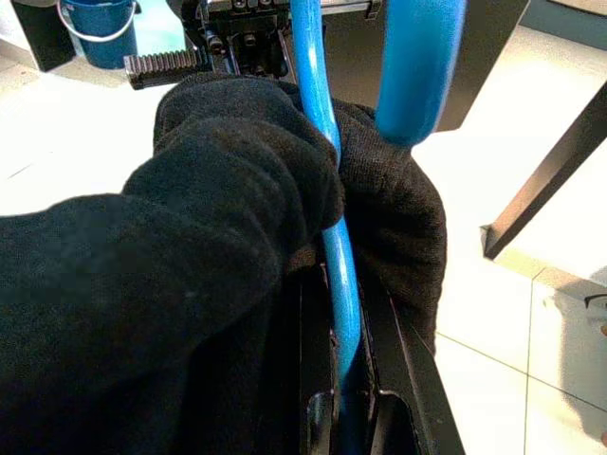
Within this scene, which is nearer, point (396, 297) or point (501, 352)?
point (396, 297)

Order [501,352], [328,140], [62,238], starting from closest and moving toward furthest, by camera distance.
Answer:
1. [62,238]
2. [328,140]
3. [501,352]

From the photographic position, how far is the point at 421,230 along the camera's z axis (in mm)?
92

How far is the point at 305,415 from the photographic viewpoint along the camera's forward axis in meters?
0.062

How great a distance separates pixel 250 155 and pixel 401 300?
0.058 m

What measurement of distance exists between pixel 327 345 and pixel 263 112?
5.0cm

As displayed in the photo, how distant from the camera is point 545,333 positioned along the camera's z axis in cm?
101.6

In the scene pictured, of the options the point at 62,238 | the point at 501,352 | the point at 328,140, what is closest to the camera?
the point at 62,238

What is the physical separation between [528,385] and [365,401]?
41.68 inches

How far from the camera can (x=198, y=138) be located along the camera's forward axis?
67 mm

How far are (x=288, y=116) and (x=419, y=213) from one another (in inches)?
1.46

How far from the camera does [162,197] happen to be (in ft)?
0.200

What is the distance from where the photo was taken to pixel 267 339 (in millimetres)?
73

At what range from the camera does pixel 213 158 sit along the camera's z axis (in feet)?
0.208

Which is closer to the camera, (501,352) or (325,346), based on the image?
(325,346)

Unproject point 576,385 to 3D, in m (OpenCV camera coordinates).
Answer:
(0.644, 0.394, 0.933)

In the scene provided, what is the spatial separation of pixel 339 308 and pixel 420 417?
2.3 cm

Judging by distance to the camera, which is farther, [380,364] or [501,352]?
[501,352]

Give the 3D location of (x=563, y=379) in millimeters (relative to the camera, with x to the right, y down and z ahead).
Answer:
(619, 383, 939)

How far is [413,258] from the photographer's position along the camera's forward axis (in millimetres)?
95

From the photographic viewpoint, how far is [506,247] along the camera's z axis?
3.559ft

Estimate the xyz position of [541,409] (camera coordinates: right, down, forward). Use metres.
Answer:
(0.535, 0.432, 0.891)
